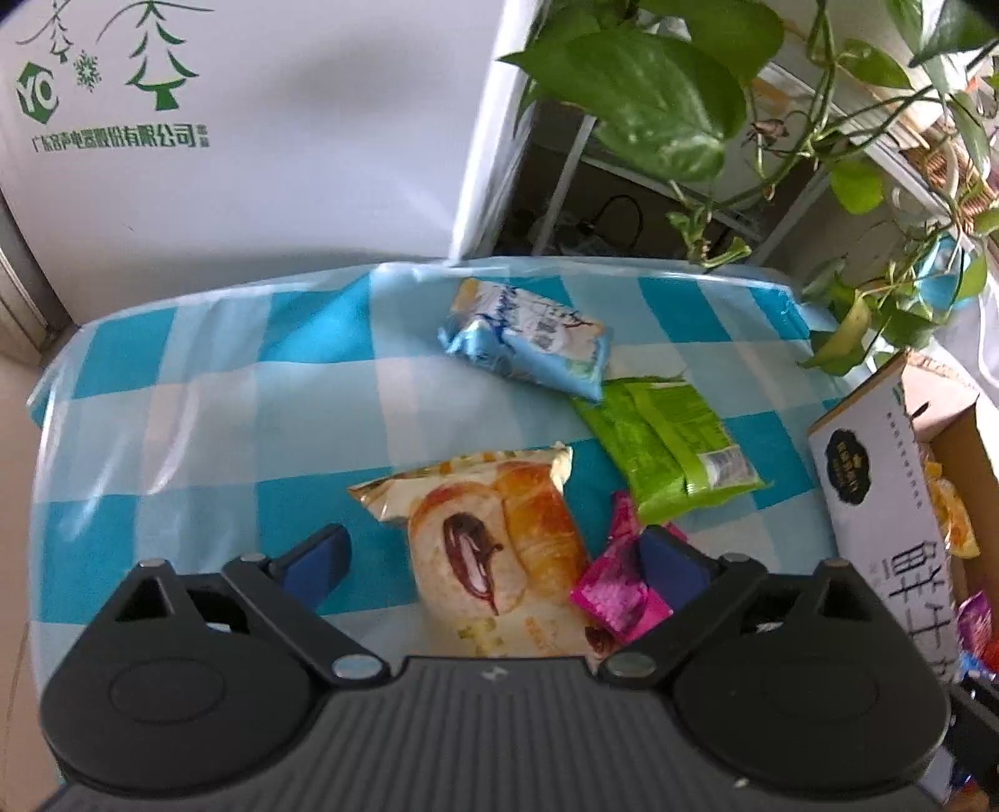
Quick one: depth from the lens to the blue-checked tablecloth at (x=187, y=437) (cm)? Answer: The depth is 16.6 cm.
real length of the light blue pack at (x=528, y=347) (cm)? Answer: 7.7 cm.
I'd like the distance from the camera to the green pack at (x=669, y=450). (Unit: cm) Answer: That's 17.9 cm.
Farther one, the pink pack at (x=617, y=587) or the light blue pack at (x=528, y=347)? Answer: I'd go with the light blue pack.
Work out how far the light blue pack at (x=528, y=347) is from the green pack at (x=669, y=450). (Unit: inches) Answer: ~2.9 in
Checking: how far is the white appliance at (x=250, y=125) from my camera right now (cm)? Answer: It's 18.0 cm away.
